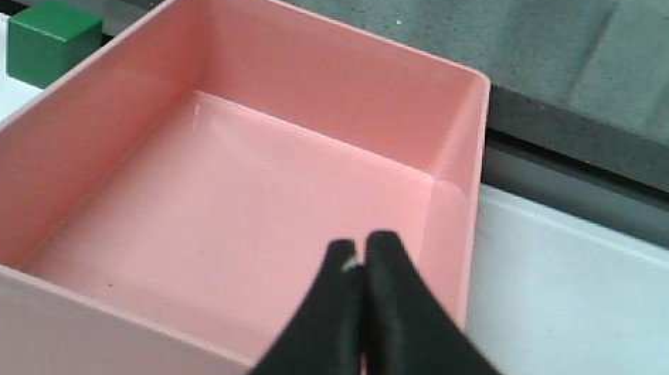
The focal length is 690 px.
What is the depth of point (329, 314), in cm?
8.7
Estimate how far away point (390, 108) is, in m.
0.54
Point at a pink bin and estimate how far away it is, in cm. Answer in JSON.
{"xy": [115, 252], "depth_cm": 40.8}
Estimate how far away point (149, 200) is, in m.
0.45
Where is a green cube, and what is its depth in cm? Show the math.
Position in the image: (53, 36)
Endpoints: (5, 67), (85, 11)
Size in the image = √((85 − 5)² + (67 − 11)²) = 98 px
Physical size ≈ 7.1 cm
Distance = focal length × physical size / size in the image = 690 × 7.1 / 98 = 50.0 cm
